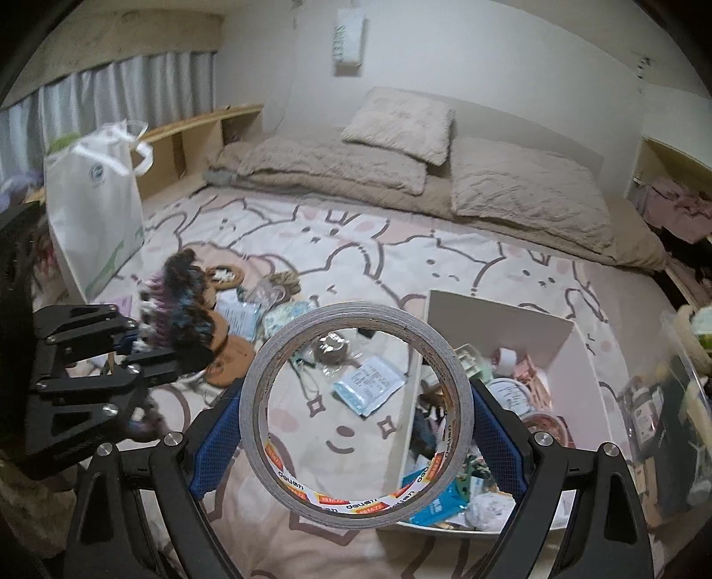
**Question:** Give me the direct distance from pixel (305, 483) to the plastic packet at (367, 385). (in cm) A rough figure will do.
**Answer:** Roughly 16 cm in a straight line.

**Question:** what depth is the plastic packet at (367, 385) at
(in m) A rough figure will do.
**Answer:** Maybe 0.38 m.

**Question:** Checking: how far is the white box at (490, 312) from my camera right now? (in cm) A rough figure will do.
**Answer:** The camera is 38 cm from the white box at (490, 312).

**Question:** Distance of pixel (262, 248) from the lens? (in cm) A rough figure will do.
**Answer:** It's roughly 65 cm from the lens.

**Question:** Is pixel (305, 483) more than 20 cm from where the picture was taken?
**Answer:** Yes.

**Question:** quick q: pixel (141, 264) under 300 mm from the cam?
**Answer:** No.

